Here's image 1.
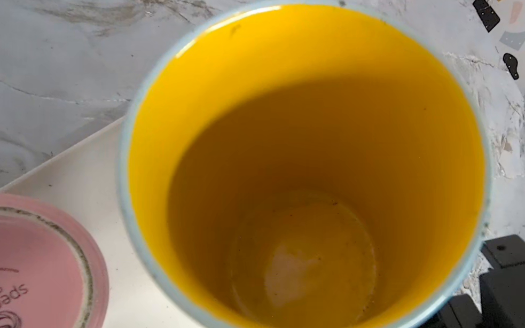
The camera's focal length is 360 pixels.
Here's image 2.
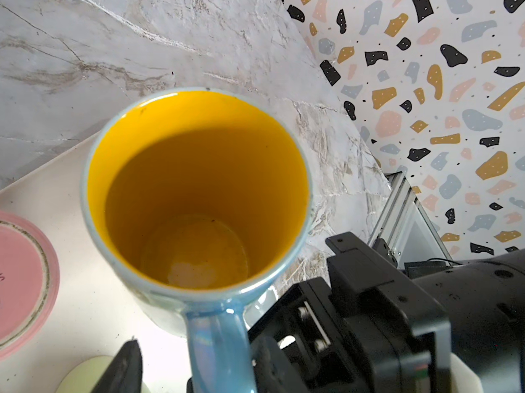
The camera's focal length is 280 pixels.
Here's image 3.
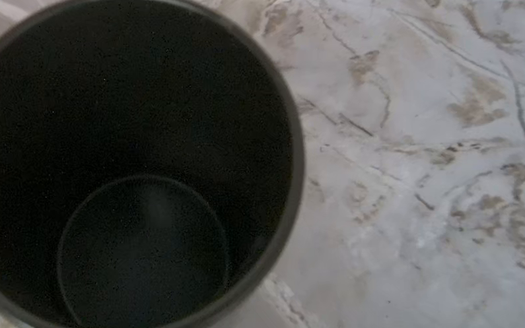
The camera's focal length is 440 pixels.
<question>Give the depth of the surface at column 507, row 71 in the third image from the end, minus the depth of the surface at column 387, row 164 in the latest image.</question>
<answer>34.7 cm</answer>
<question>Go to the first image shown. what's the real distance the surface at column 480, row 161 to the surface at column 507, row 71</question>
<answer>62.1 cm</answer>
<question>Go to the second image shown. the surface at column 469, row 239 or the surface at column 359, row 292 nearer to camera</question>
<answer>the surface at column 359, row 292</answer>
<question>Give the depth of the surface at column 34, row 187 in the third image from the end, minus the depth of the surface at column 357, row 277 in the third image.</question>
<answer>9.4 cm</answer>
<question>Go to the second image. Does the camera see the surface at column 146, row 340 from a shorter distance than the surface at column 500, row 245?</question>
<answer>yes</answer>
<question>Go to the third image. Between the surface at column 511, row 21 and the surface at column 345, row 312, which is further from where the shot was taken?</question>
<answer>the surface at column 511, row 21</answer>
